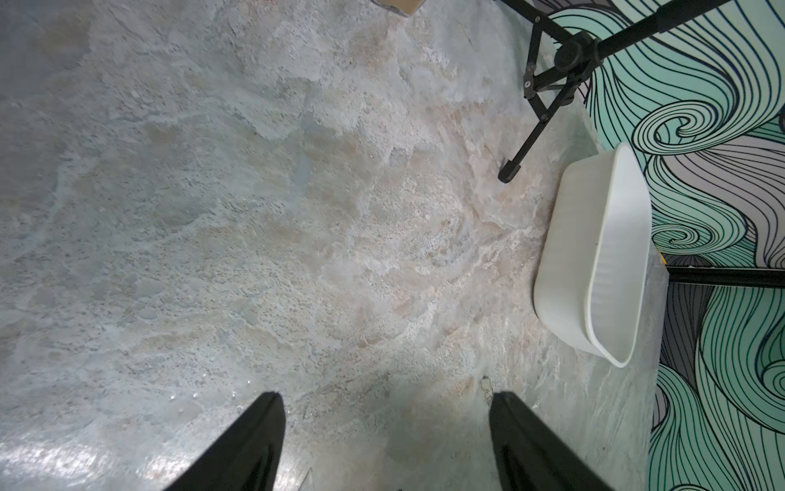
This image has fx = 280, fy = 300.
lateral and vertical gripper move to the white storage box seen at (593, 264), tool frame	Right by 8.5 inches; down by 2.2 inches
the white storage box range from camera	11.3 inches
